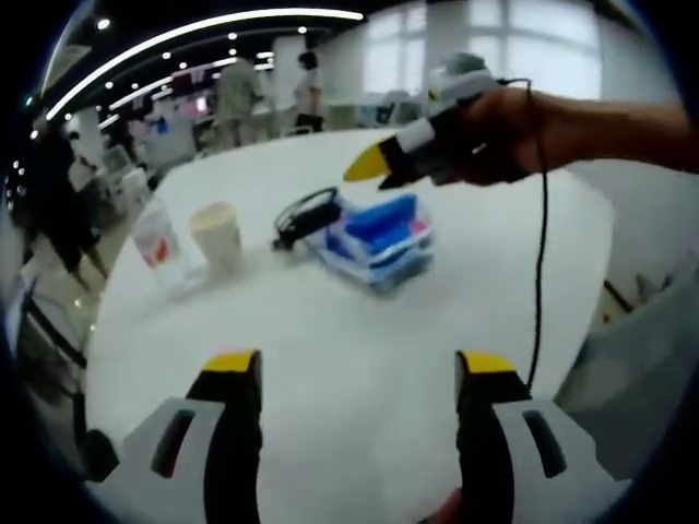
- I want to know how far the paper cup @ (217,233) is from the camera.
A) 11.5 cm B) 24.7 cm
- B)
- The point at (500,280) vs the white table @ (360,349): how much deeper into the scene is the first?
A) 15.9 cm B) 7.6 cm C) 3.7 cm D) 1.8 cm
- B)
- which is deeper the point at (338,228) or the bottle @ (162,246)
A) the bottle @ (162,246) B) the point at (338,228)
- B)
